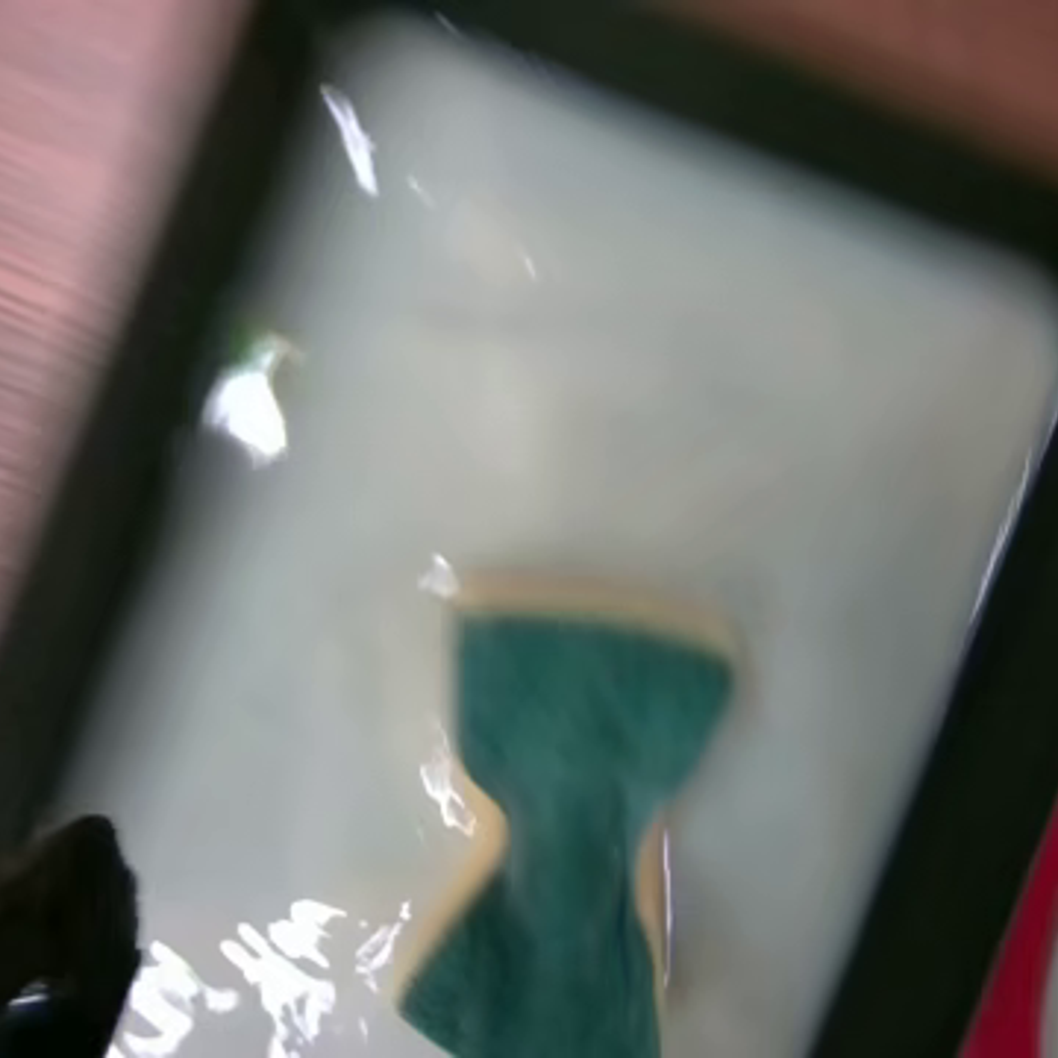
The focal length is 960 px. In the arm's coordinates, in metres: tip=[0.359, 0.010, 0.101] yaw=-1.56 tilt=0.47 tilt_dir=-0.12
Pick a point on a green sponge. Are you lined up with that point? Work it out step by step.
Green sponge: pixel (595, 674)
Spot straight below the gripper: (572, 717)
Error right in the picture ≈ 0.004 m
Error up in the picture ≈ 0.008 m
Picture right, in the arm's axes = (cos(yaw), sin(yaw)) = (cos(-1.56), sin(-1.56)) = (0.011, -1.000)
Picture up, in the arm's axes = (-sin(yaw), cos(yaw)) = (1.000, 0.011)
Move = error right × picture right + error up × picture up = 0.004 × (0.011, -1.000) + 0.008 × (1.000, 0.011) = (0.008, -0.004) m
Target = tip + move = (0.359, 0.010) + (0.008, -0.004) = (0.367, 0.006) m
Length of the move = √(0.008² + (-0.004)²) = 0.009 m
Lined up (within 0.02 m)? 0.009 < 0.02, so yes
